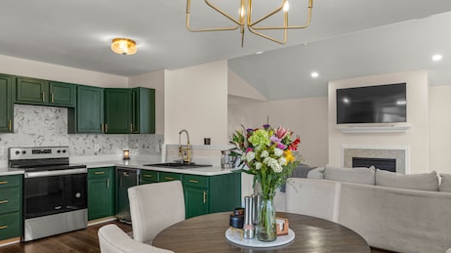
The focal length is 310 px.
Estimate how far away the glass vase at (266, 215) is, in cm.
155.3
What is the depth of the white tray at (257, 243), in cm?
156.2
